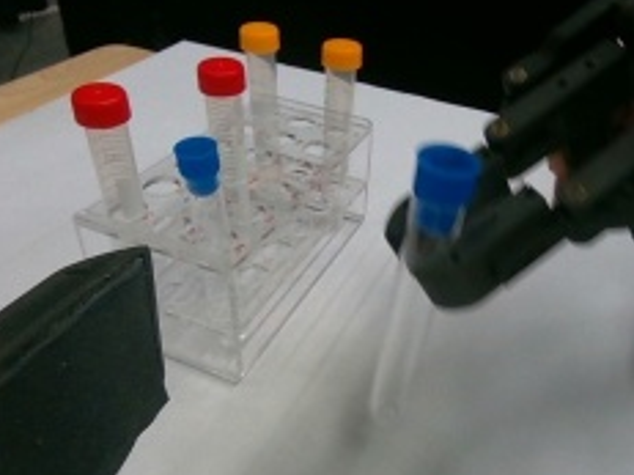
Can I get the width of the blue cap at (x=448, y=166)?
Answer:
Somewhere near 1.5 centimetres.
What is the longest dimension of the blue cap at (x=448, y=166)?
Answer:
I'd guess 2.3 centimetres.
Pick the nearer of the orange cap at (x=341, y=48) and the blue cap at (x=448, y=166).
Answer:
Going with the blue cap.
